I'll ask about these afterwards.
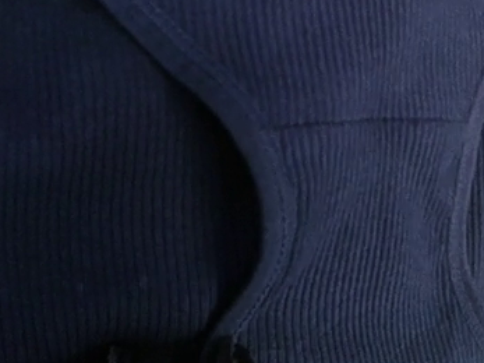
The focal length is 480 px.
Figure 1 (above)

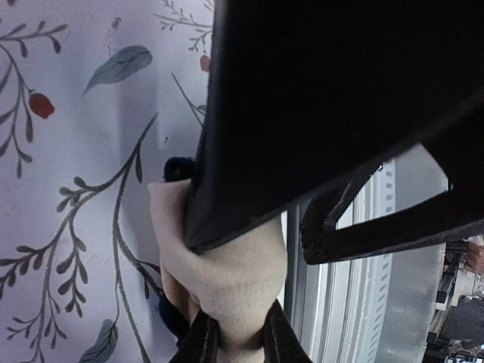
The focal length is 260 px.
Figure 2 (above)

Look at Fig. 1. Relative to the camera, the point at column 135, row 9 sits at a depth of three inches.
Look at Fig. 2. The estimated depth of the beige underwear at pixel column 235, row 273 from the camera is three inches.
